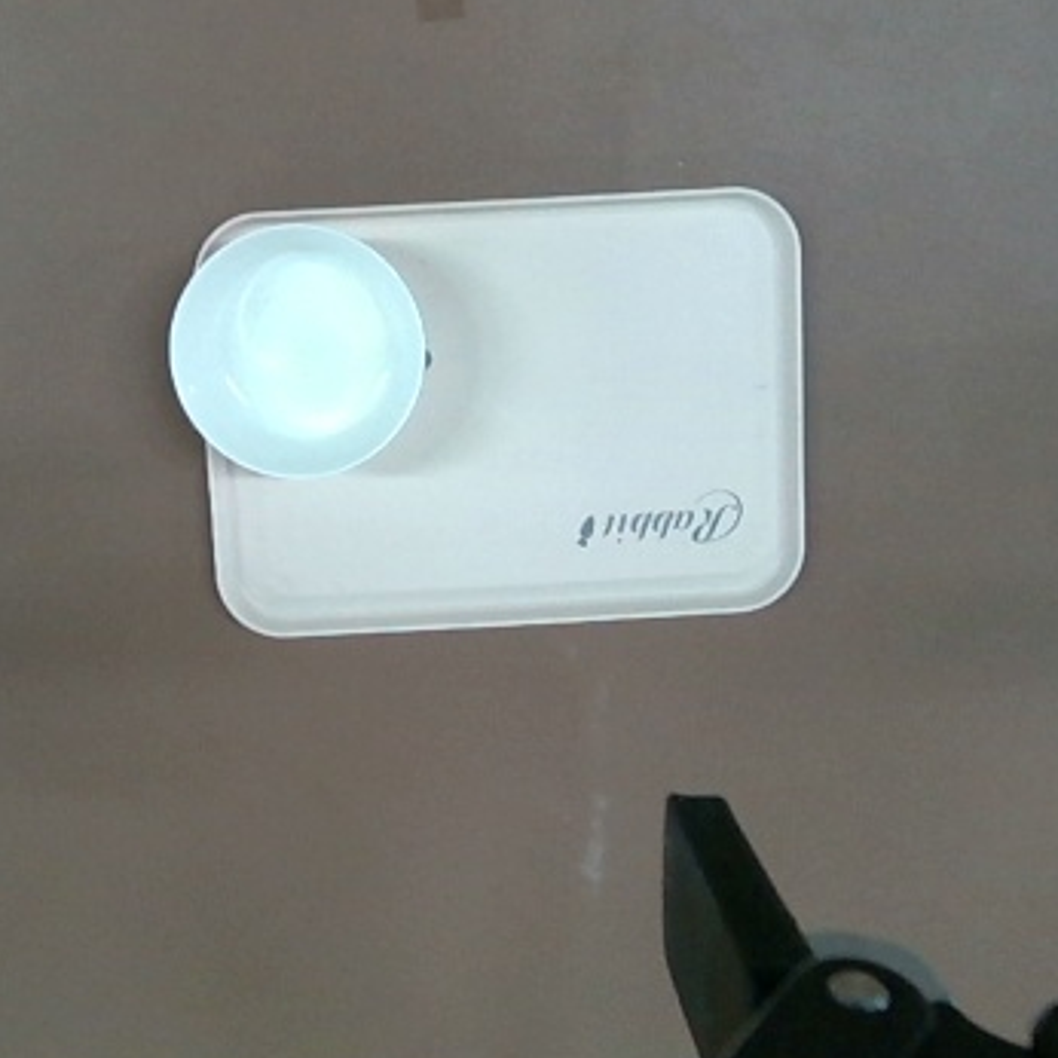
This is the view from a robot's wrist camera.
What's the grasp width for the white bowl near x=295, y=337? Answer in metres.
0.119 m.
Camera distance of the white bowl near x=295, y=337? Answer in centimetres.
59.1 cm.
